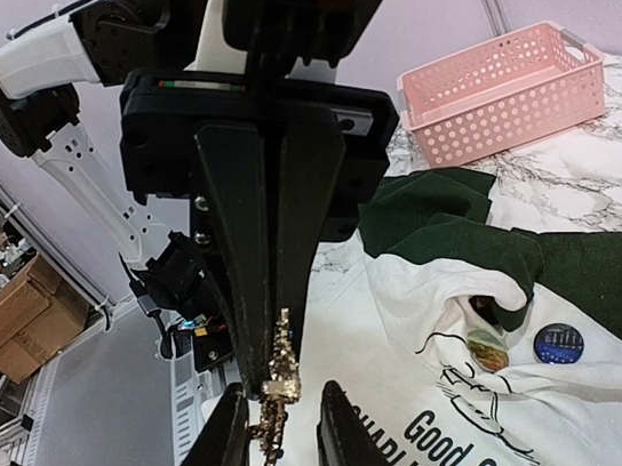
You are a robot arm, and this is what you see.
How far is it, along the gripper's heading, from the fingertips to the smaller badge at pixel (489, 352)?
A. 0.119 m
B. 0.260 m
C. 0.568 m
A
Test item: indicate whether the blue round badge at pixel (558, 342) is located left or right of the gripper.
A. left
B. right
B
lateral delta fingertips to the smaller badge at pixel (489, 352)
A. left by 0.165 m
B. right by 0.165 m
B
